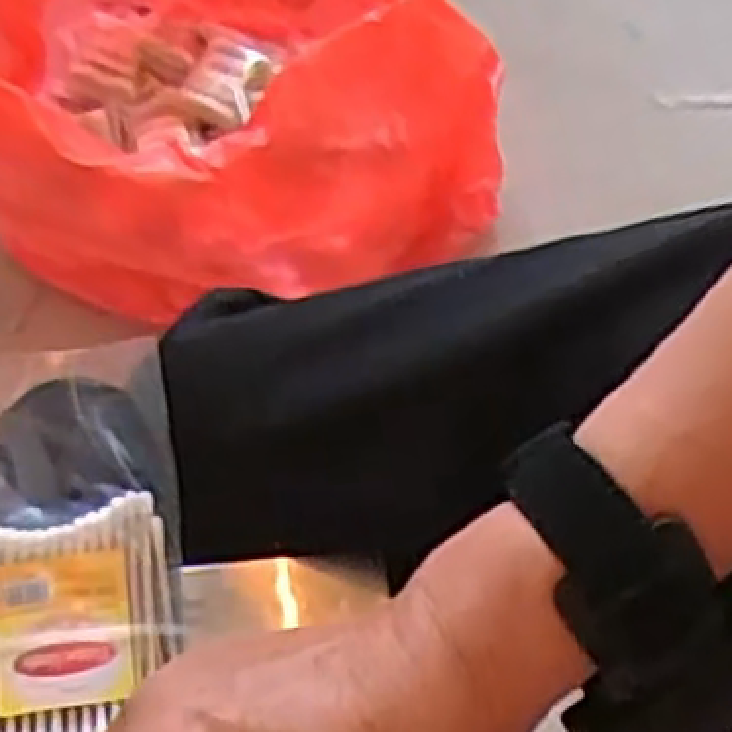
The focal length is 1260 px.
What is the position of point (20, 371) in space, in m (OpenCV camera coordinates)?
(-0.113, 0.002, 0.408)

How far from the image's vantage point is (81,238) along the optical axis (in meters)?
0.868

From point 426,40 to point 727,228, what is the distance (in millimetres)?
565

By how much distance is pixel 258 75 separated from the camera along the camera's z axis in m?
0.972

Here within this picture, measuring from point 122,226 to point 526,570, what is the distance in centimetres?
61.2

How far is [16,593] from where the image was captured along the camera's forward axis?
0.376 metres

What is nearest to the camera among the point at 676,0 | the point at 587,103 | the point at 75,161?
the point at 75,161

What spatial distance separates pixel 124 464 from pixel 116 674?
65mm

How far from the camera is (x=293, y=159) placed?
0.885m

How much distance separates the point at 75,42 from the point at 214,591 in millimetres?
754

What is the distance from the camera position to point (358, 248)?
92.6cm

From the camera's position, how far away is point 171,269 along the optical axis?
0.885m

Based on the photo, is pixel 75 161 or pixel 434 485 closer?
pixel 434 485

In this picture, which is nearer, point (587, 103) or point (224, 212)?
point (224, 212)

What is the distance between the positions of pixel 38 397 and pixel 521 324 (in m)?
0.155

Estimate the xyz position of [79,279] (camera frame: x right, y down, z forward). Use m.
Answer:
(-0.206, -0.062, 0.897)

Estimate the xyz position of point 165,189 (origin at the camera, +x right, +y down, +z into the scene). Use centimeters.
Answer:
(-13.7, -12.1, 85.1)

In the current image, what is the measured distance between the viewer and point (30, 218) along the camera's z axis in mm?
867

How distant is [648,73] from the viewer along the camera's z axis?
1220 millimetres

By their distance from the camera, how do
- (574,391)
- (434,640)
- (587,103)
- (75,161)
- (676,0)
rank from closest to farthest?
(434,640) → (574,391) → (75,161) → (587,103) → (676,0)

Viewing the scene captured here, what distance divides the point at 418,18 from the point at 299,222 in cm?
17.5

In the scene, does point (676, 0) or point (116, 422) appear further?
point (676, 0)

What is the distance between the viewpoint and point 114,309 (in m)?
0.917
